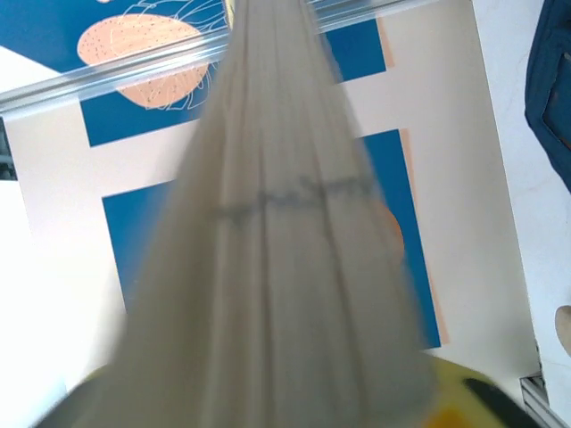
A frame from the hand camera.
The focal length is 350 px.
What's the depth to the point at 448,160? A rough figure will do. 0.62 meters.
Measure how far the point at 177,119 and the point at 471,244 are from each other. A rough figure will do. Around 0.59 meters, point to point.
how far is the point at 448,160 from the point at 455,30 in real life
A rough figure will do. Roughly 0.23 meters.
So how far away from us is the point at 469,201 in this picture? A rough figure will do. It's roughly 0.62 meters from the lens.
